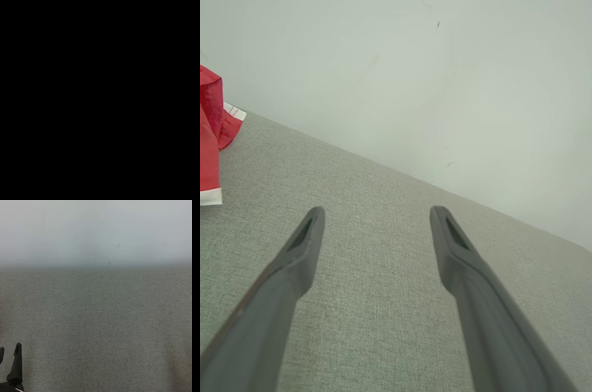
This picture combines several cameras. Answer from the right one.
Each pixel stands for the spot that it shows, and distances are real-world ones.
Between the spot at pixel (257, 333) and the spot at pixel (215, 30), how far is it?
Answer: 22.5 in
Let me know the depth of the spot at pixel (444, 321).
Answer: 9.3 in
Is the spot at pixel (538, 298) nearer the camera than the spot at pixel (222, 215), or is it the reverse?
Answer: the spot at pixel (222, 215)
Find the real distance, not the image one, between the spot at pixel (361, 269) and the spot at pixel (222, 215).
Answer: 4.9 in
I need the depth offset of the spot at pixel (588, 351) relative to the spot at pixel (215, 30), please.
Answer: -4.8 in
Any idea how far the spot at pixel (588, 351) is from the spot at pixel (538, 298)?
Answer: 2.8 in
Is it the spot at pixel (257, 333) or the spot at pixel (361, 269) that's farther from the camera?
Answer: the spot at pixel (361, 269)
